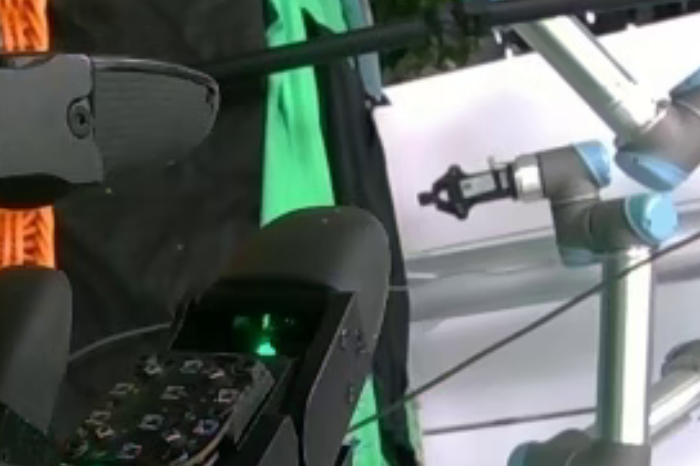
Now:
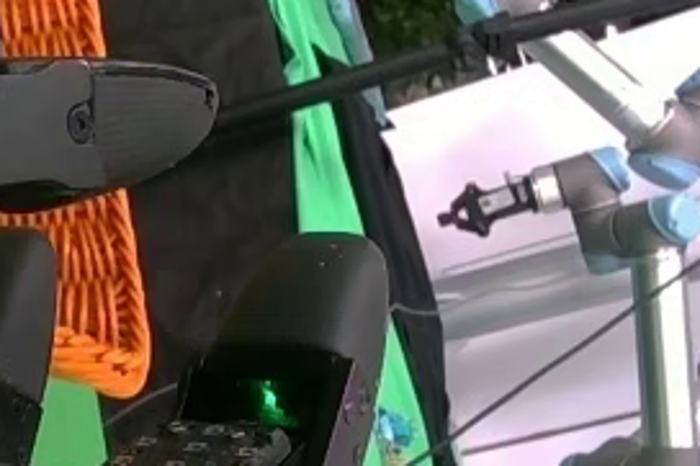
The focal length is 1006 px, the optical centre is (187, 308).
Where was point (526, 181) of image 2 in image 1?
[509, 168]
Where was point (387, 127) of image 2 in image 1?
[381, 103]
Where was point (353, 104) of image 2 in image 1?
[338, 72]
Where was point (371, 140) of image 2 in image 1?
[355, 110]
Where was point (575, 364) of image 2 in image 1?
[537, 351]
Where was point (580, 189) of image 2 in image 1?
[561, 180]
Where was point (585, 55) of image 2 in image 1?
[583, 48]
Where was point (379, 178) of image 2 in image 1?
[358, 150]
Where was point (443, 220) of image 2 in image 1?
[424, 199]
